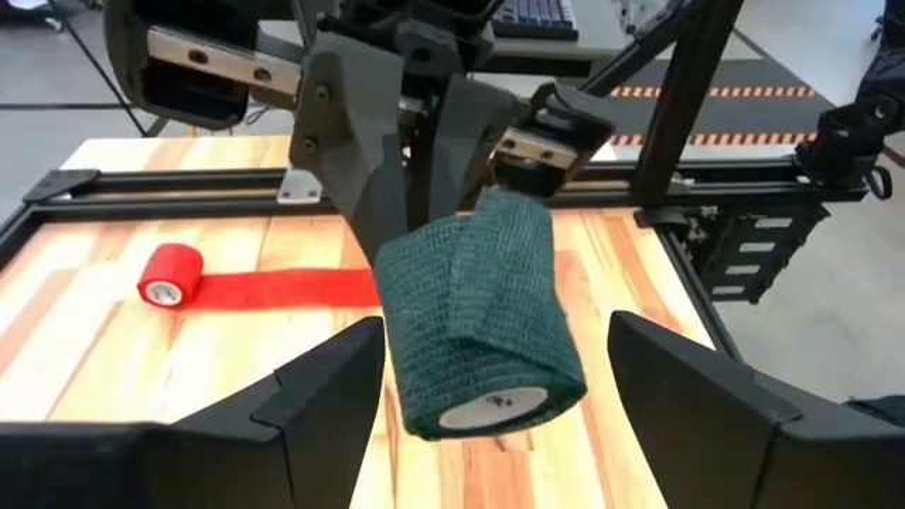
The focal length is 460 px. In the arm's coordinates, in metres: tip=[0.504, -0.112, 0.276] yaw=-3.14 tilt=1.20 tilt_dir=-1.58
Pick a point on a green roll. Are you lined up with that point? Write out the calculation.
Green roll: pixel (481, 325)
Spot straight below the gripper: (497, 343)
Offset right in the picture ≈ -0.004 m
Offset up in the picture ≈ 0.003 m
Picture right, in the arm's axes = (cos(yaw), sin(yaw)) = (cos(-3.14), sin(-3.14)) = (-1.000, -0.002)
Picture up, in the arm's axes = (-sin(yaw), cos(yaw)) = (0.002, -1.000)
Move = offset right × picture right + offset up × picture up = -0.004 × (-1.000, -0.002) + 0.003 × (0.002, -1.000) = (0.004, -0.003) m
Goal = tip + move = (0.504, -0.112) + (0.004, -0.003) = (0.508, -0.115) m
Length of the move = √(0.004² + (-0.003)²) = 0.005 m
Lined up (within 0.02 m)? 0.005 < 0.02, so yes
